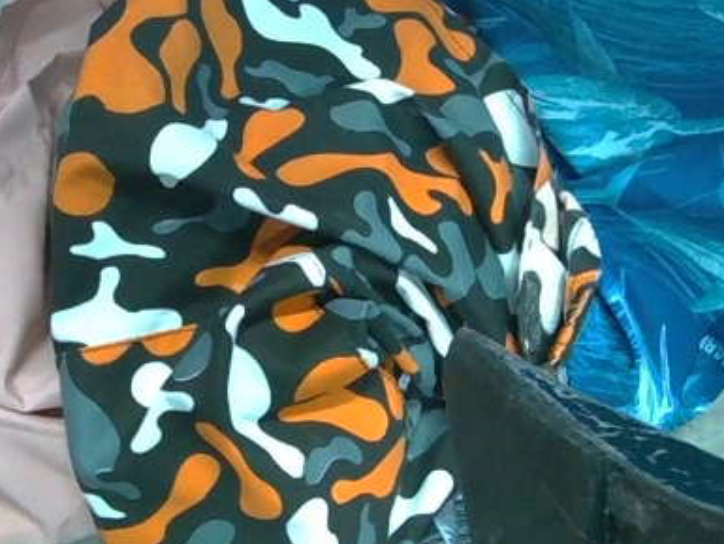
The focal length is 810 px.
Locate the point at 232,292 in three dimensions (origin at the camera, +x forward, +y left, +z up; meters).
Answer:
(0.263, 0.043, -0.007)

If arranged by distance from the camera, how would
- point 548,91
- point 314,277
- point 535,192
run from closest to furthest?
point 314,277 → point 535,192 → point 548,91

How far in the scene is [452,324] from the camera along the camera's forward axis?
289mm

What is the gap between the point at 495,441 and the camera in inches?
4.72

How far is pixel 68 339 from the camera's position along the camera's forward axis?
0.26 m

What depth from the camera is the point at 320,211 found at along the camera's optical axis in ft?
0.86

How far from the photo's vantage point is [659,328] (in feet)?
1.28

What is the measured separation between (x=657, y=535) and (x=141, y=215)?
8.55 inches

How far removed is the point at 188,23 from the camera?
293 millimetres

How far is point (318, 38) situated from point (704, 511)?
0.957 feet

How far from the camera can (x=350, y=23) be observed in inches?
13.62

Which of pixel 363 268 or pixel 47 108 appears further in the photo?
pixel 47 108

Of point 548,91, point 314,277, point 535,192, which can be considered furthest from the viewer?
point 548,91

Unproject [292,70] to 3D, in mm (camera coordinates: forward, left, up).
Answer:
(321, 28, 80)

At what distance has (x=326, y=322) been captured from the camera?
0.868 ft

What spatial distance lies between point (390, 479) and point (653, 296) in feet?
0.55

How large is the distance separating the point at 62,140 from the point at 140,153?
0.03m

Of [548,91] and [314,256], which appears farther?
[548,91]

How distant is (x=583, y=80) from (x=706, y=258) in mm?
93

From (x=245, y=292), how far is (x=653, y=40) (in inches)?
7.35

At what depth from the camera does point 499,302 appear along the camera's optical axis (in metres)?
0.30

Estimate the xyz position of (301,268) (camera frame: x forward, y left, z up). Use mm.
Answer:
(257, 20, 1)

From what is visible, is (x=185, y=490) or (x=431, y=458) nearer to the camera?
(x=185, y=490)
